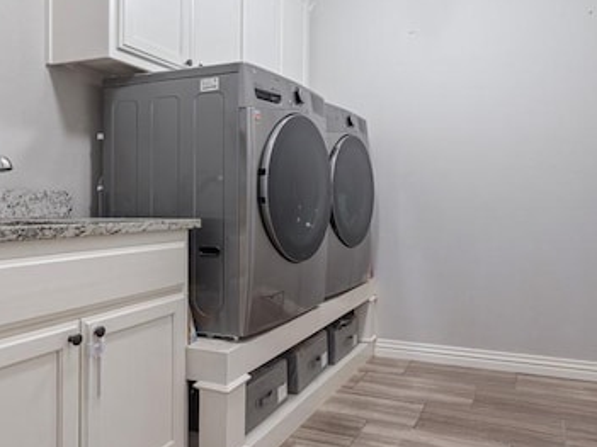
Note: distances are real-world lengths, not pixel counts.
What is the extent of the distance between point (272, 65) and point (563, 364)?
2247 millimetres

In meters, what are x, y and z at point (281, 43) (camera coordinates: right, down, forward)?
(-0.09, -1.02, 2.77)

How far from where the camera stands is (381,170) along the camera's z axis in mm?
2971

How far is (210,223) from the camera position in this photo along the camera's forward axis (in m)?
1.70

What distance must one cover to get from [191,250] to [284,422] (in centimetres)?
76

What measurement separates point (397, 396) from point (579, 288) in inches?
44.8

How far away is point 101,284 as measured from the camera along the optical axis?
4.36 ft

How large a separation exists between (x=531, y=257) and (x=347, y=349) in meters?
1.12

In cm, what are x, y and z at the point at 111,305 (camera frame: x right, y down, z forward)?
(-49, 21, 137)

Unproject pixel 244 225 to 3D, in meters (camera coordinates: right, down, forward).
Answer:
(-0.17, 0.00, 1.64)

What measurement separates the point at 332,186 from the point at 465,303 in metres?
1.12

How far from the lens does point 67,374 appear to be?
1.25 m

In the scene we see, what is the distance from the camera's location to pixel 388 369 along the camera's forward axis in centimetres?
278

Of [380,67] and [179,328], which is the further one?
[380,67]

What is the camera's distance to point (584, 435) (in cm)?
193

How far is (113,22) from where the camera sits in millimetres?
1702

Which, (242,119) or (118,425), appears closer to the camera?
(118,425)

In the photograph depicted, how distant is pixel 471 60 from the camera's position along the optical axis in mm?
2723

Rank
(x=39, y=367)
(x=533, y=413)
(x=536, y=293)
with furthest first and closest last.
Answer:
(x=536, y=293)
(x=533, y=413)
(x=39, y=367)

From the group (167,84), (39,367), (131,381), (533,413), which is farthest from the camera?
(533,413)

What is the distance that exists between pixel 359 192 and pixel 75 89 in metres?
1.39

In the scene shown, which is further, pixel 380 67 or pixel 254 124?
pixel 380 67

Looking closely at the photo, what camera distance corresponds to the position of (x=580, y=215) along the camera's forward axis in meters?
2.52
